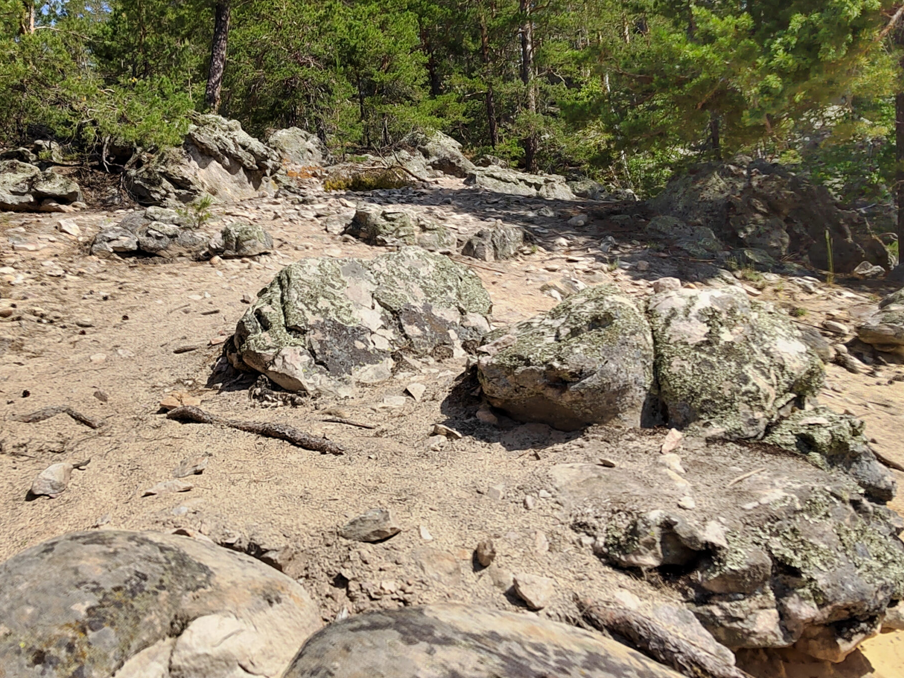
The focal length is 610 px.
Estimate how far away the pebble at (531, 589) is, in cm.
240.0
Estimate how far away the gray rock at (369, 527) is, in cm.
270.3
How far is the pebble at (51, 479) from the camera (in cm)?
319.1
